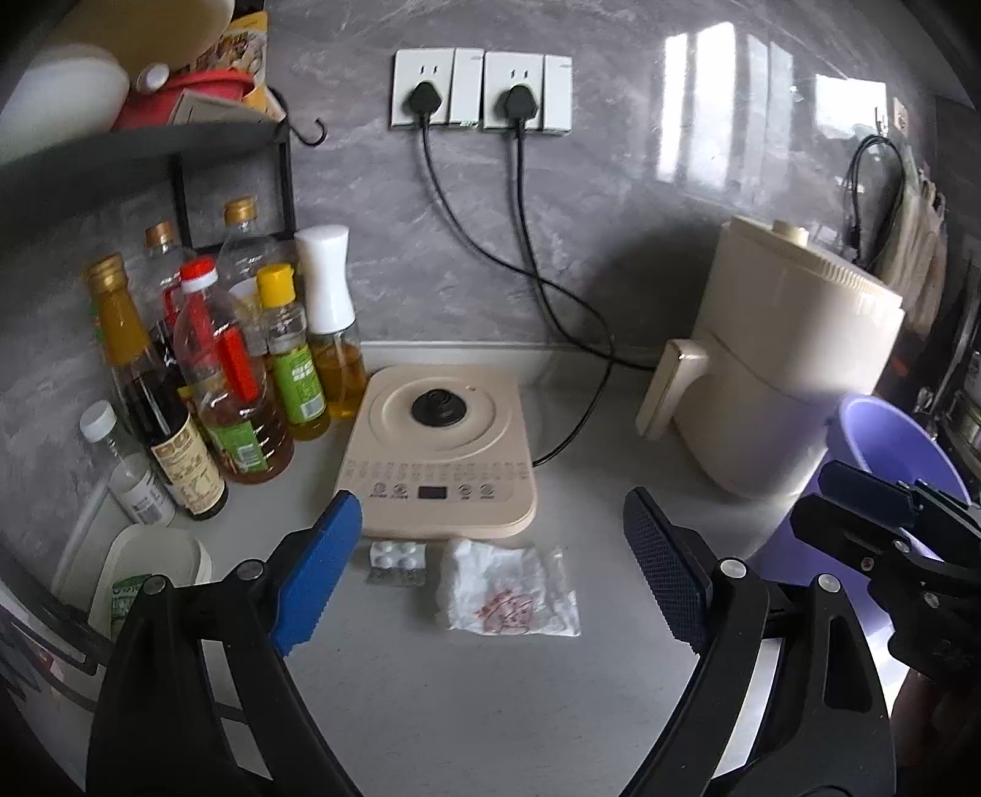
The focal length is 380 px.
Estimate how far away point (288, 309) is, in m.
0.30
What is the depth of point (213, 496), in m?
0.27
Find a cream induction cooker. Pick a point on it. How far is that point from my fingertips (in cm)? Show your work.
Where the fingertips would meet: at (489, 491), depth ~ 13.1 cm
Cream induction cooker: at (437, 460), depth ~ 32.9 cm
Ahead = object depth - fingertip depth = 32.9 - 13.1 = 19.8 cm
Right of the fingertips ~ -4.6 cm
Down from the fingertips ~ 2.5 cm
Total distance = sqrt(ahead**2 + right**2 + down**2) = sqrt(19.8**2 + (-4.6)**2 + 2.5**2) = 20.5 cm
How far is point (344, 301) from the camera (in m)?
0.35
